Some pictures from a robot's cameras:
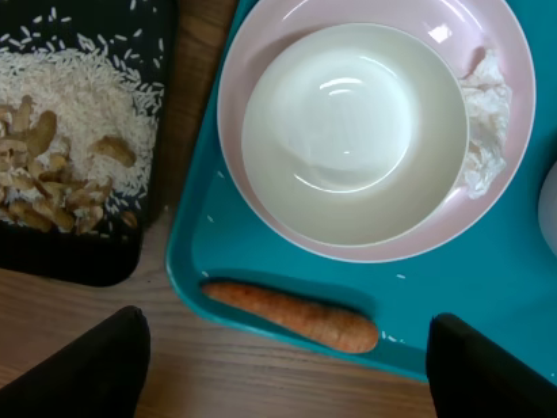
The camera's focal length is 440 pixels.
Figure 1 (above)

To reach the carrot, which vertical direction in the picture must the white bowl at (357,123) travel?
down
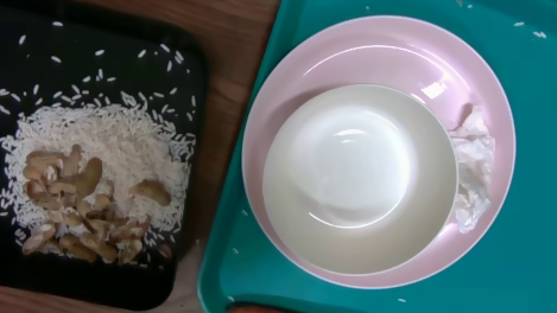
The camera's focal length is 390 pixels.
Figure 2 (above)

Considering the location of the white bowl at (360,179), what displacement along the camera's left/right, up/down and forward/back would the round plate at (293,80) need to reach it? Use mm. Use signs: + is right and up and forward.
(47, -64, 27)
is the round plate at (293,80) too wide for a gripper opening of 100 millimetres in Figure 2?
yes
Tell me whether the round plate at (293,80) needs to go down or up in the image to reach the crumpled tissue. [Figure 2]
down
